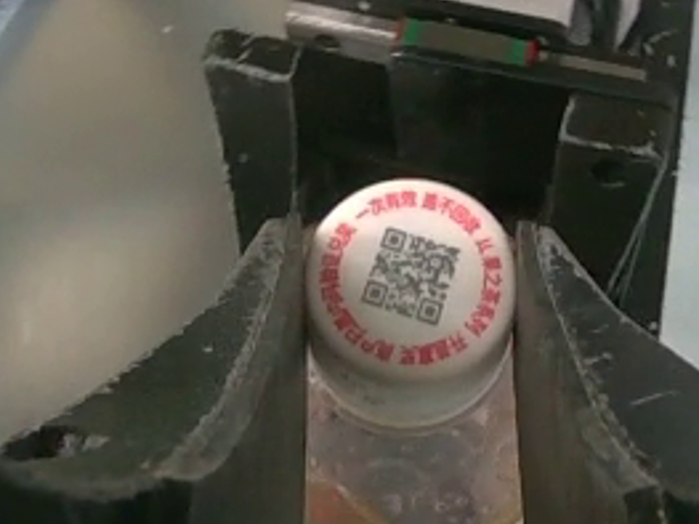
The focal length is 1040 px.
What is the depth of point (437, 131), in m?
0.247
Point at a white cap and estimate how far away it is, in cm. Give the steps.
Position in the image: (407, 264)
Endpoints: (410, 179), (410, 424)
Span in pixels = 424 - 179 = 245 px
Real span ≈ 3.4 cm
Distance from the camera = focal length * real span / span in pixels = 1040 * 3.4 / 245 = 14.4 cm
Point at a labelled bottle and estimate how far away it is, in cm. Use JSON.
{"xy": [413, 509], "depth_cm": 16.5}
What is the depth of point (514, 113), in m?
0.234
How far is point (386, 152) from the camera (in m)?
0.263
